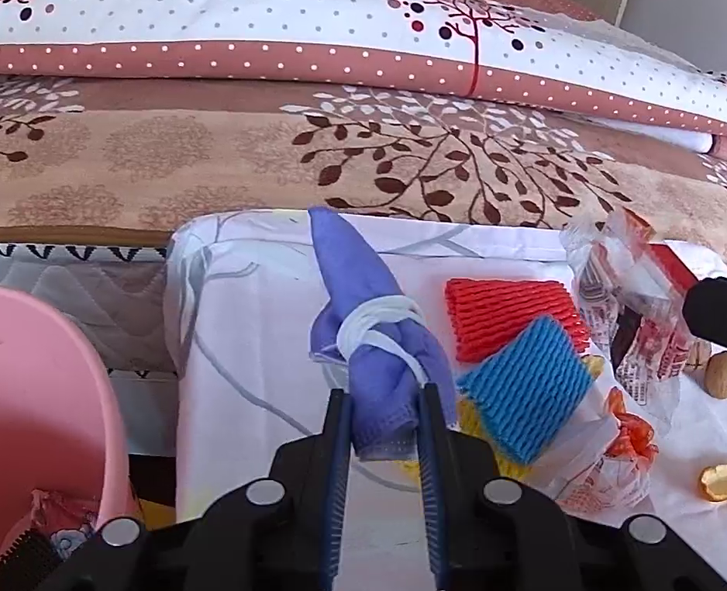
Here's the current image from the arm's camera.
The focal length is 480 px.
- At which pixel can you see the purple cloth, and how far away, in cm?
- (373, 342), 13.4 centimeters
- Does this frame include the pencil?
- No.
- The point at (60, 57) is less than 20 centimeters from camera, true?
- No.
